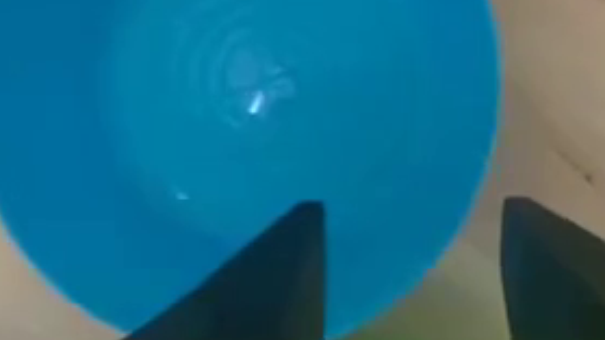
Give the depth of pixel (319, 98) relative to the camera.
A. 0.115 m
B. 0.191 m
B
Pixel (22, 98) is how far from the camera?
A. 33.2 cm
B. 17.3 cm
B
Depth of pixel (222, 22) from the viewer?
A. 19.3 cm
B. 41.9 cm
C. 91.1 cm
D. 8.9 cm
A
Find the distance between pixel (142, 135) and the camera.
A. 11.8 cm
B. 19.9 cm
B
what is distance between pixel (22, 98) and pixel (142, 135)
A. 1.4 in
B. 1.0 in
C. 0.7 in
A
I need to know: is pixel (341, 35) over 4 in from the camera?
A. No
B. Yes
B
